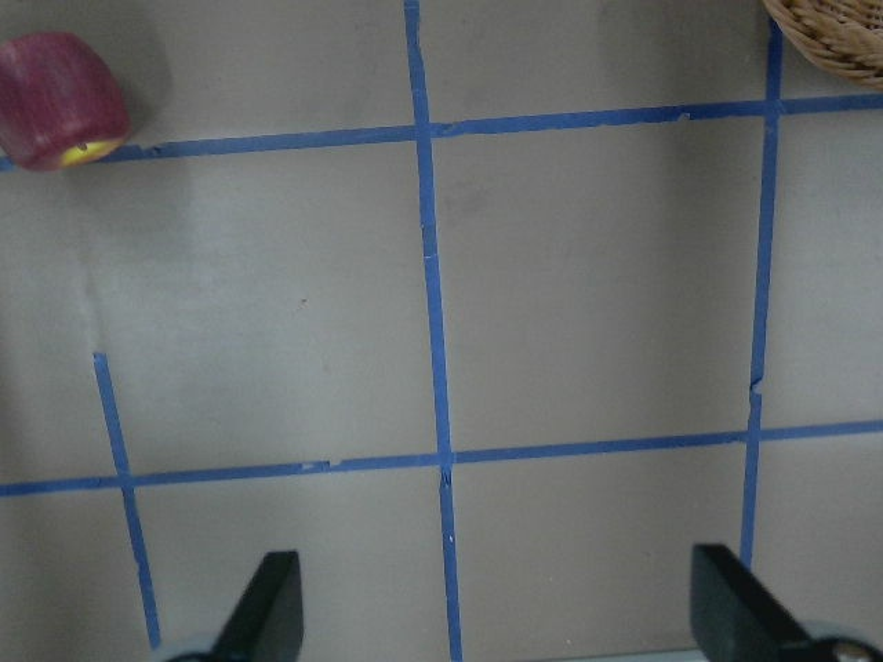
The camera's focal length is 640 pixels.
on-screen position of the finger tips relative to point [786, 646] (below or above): above
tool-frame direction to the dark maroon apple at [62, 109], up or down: up
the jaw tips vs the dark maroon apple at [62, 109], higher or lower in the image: lower
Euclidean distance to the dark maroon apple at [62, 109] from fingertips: 14.0 inches
